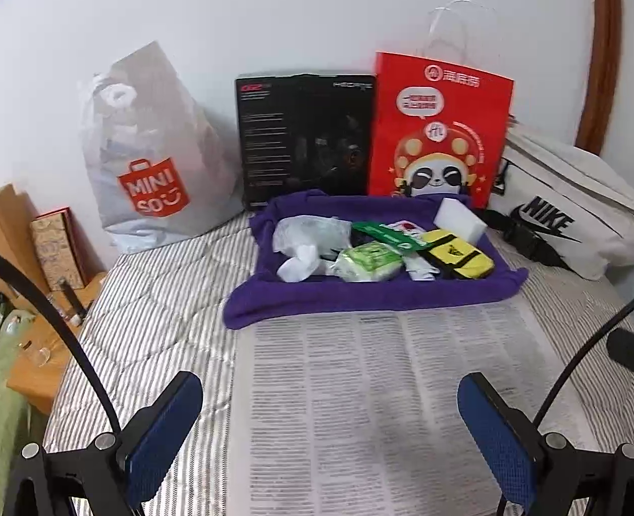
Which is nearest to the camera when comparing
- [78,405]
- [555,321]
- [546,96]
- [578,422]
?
[578,422]

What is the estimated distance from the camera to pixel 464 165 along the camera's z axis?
1.552 ft

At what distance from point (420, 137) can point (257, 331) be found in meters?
0.381

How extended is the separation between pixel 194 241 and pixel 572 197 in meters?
0.636

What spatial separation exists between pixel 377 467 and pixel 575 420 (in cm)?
23.4

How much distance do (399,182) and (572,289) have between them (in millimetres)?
353

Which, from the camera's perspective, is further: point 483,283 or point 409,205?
point 409,205

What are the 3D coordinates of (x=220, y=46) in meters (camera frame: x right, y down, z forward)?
(-0.166, -0.364, 0.421)

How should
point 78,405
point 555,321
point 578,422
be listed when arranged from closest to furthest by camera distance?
point 578,422
point 78,405
point 555,321

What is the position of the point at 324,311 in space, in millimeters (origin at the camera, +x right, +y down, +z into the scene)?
(8, 63, 360)

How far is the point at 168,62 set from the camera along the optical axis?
11.63 inches

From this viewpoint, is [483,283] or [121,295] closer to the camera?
[483,283]

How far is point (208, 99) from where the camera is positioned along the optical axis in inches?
18.88

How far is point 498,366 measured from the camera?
0.289 meters

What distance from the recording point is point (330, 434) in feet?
0.804

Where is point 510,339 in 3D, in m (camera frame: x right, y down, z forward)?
(0.237, 0.096, 0.317)

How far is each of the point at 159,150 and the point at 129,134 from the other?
4.7cm

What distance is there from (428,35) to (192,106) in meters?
0.411

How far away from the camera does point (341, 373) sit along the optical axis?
0.971 feet

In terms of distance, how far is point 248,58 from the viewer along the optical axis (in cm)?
44.1

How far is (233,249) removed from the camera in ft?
1.514

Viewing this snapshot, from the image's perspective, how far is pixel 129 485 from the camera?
51 mm
